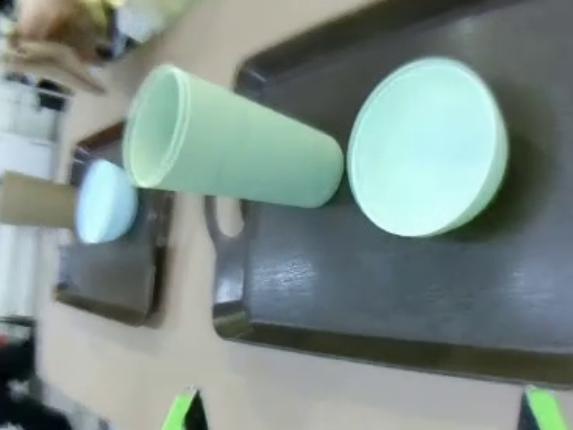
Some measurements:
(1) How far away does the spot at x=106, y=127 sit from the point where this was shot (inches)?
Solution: 34.0 in
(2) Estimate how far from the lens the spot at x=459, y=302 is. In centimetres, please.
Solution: 37.0 cm
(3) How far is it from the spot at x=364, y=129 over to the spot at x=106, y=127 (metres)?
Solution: 0.587 m
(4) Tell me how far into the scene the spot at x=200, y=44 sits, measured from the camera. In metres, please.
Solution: 0.719 m
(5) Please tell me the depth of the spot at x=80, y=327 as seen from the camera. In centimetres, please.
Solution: 90.1 cm
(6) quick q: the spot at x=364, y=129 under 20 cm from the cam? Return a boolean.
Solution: false
